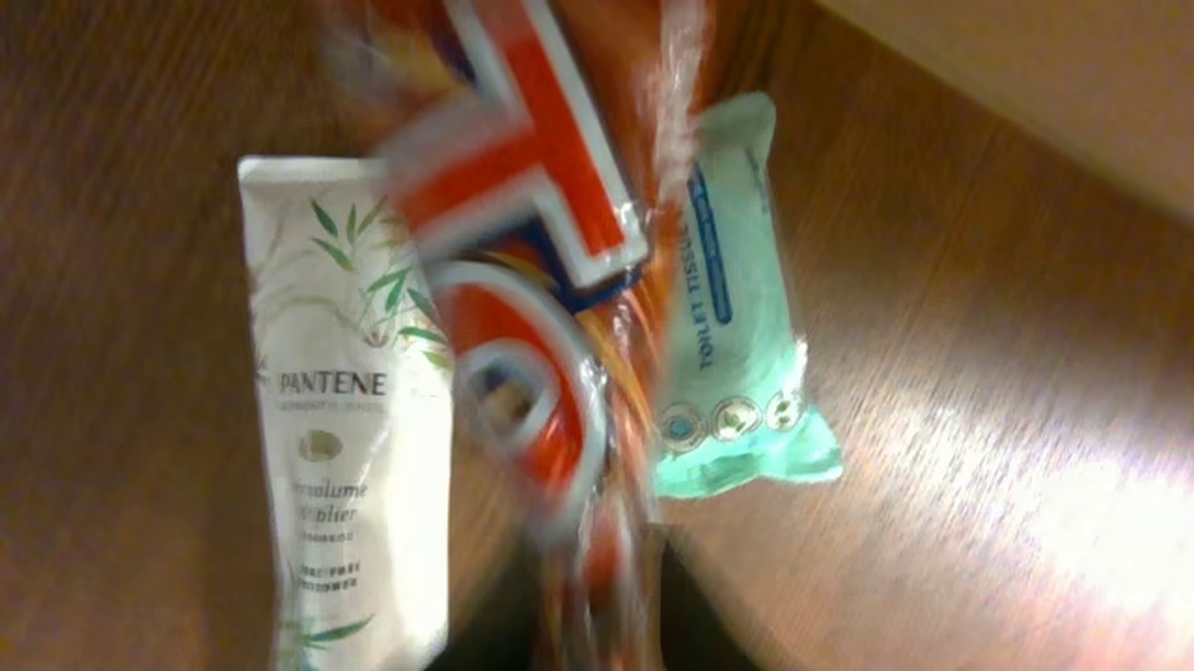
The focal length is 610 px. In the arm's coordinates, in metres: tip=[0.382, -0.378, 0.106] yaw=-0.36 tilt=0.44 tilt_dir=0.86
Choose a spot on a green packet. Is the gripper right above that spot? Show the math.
Green packet: pixel (743, 429)
Going straight down, the gripper lands at: (538, 428)
Offset right in the image ≈ 0.051 m
Offset up in the image ≈ 0.009 m
Image right, in the arm's axes = (cos(yaw), sin(yaw)) = (cos(-0.36), sin(-0.36)) = (0.936, -0.352)
Image up, in the arm's axes = (-sin(yaw), cos(yaw)) = (0.352, 0.936)
Move = offset right · image right + offset up · image up = 0.051 · (0.936, -0.352) + 0.009 · (0.352, 0.936) = (0.051, -0.010) m
New position = tip + move = (0.382, -0.378) + (0.051, -0.010) = (0.433, -0.388) m
Distance to move = √(0.051² + (-0.010)²) = 0.052 m
Lined up (within 0.02 m)? 0.052 ≥ 0.02, so no
